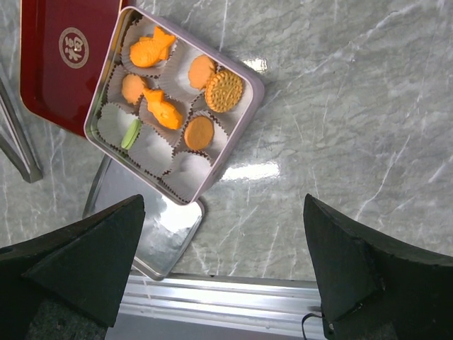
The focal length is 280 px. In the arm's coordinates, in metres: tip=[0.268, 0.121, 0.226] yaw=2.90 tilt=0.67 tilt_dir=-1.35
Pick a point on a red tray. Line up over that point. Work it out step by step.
Red tray: pixel (65, 33)
Going straight down, the gripper lands at: (287, 136)
Error right in the picture ≈ -0.328 m
Error up in the picture ≈ 0.137 m
Picture right, in the arm's axes = (cos(yaw), sin(yaw)) = (cos(2.90), sin(2.90)) = (-0.971, 0.239)
Picture up, in the arm's axes = (-sin(yaw), cos(yaw)) = (-0.239, -0.971)
Move = error right × picture right + error up × picture up = -0.328 × (-0.971, 0.239) + 0.137 × (-0.239, -0.971) = (0.286, -0.211) m
Target = tip + move = (0.268, 0.121) + (0.286, -0.211) = (0.554, -0.090) m
Distance to move = √(0.286² + (-0.211)²) = 0.355 m
Lined up to begin with (within 0.02 m)? 0.355 ≥ 0.02, so no
